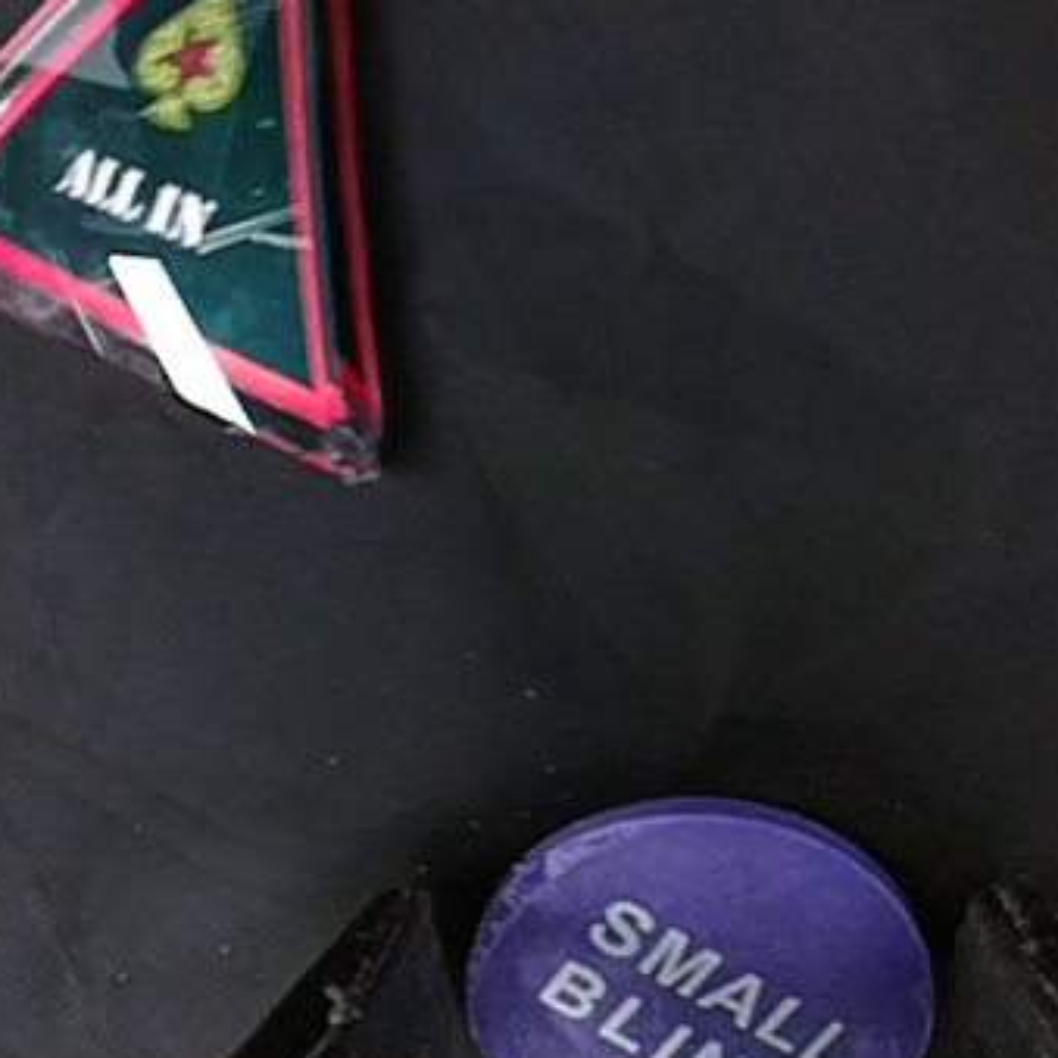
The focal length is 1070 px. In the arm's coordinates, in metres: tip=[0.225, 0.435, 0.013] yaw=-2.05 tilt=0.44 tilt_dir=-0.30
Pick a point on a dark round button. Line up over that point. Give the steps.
Dark round button: at (697, 975)
Where the gripper would land: (700, 937)
Offset right in the picture ≈ 0.000 m
Offset up in the picture ≈ -0.002 m
Picture right, in the arm's axes = (cos(yaw), sin(yaw)) = (cos(-2.05), sin(-2.05)) = (-0.461, -0.887)
Picture up, in the arm's axes = (-sin(yaw), cos(yaw)) = (0.887, -0.461)
Move = offset right × picture right + offset up × picture up = 0.000 × (-0.461, -0.887) + (-0.002) × (0.887, -0.461) = (-0.002, 0.001) m
New position = tip + move = (0.225, 0.435) + (-0.002, 0.001) = (0.223, 0.436) m
Distance to move = √((-0.002)² + 0.001²) = 0.002 m
Lined up before the move (within 0.02 m)? 0.002 < 0.02, so yes
